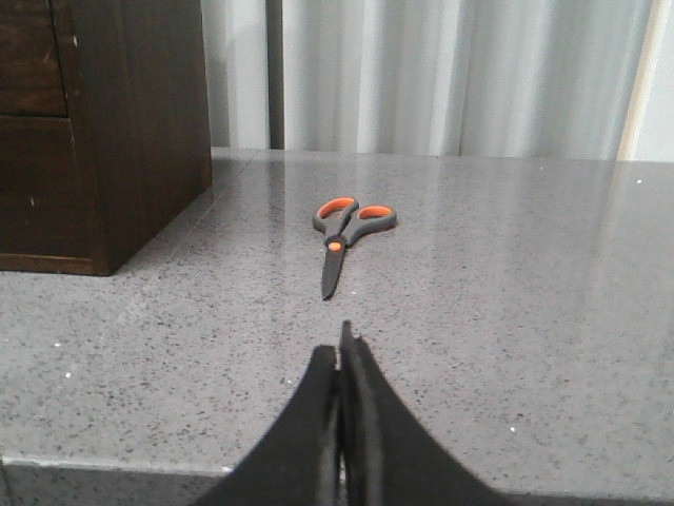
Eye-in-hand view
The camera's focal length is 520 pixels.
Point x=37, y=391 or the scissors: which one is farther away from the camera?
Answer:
The scissors
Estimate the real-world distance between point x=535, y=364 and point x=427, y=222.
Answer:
Around 23.4 centimeters
